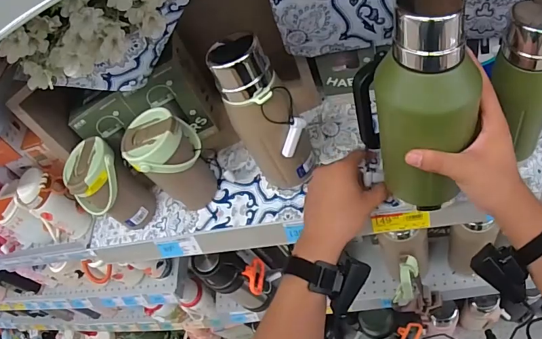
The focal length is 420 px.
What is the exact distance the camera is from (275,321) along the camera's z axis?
43.0cm

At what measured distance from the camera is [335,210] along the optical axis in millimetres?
478

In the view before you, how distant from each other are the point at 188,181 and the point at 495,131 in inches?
16.48

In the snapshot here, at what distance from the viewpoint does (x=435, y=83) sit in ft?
1.126

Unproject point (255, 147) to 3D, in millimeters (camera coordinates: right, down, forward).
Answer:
(-20, -28, 525)

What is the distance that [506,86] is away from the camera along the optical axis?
0.402 meters

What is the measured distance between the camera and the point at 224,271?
856 mm

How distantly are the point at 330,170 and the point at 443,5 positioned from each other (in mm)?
255

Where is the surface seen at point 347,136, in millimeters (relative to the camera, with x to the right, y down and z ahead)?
(112, -49, 613)

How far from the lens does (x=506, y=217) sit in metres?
0.363

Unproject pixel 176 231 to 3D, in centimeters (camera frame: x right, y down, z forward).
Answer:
(-15.1, 9.0, 63.8)

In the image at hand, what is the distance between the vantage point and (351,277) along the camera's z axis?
0.477 m

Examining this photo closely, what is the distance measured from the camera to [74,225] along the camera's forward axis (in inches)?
27.33

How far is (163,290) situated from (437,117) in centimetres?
79.0

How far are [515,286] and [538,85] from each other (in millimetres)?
227

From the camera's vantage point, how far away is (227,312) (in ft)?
3.527
